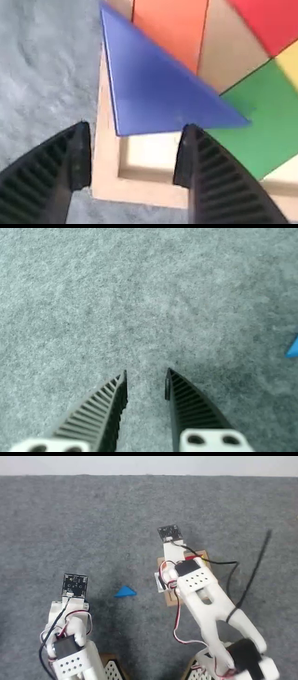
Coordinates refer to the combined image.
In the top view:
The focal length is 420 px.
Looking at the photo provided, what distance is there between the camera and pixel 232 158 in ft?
0.37

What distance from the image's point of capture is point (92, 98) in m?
0.17

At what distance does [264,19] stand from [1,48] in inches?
3.91

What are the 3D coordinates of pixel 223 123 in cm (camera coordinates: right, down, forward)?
(2.7, 0.4, 15.4)

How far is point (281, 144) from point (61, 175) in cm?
9.0

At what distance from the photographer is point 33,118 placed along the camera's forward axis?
0.554ft

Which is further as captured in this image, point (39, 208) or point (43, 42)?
point (43, 42)

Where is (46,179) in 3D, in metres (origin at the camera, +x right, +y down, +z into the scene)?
(-0.025, 0.016, 0.102)

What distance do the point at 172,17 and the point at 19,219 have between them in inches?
3.47

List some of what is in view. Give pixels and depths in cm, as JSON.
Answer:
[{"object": "dark blue triangle", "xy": [155, 89], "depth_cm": 14.8}]

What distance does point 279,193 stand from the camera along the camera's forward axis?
0.17 meters

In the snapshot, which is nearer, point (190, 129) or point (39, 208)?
point (39, 208)

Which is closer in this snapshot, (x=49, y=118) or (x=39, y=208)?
(x=39, y=208)

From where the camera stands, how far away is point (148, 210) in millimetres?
180

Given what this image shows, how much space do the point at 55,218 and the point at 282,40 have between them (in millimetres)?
99

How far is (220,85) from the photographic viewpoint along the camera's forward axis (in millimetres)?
155

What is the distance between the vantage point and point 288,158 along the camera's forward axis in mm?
163

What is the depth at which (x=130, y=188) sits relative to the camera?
168mm
